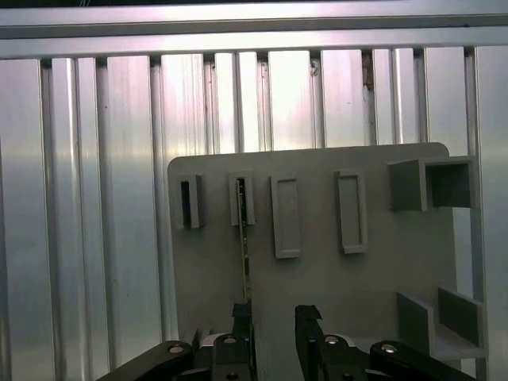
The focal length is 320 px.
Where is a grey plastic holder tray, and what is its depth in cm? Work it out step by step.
Pixel: (350, 229)
Endpoints: (176, 272), (454, 256)
Size in the image = sqrt((454 - 176)**2 + (272 - 256)**2) = 278 px
True size ~ 20.4 cm
Depth = focal length * true size / size in the image = 320 * 20.4 / 278 = 23.5 cm
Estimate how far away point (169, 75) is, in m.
0.233
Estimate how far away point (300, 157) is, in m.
0.225
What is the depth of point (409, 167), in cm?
20.1
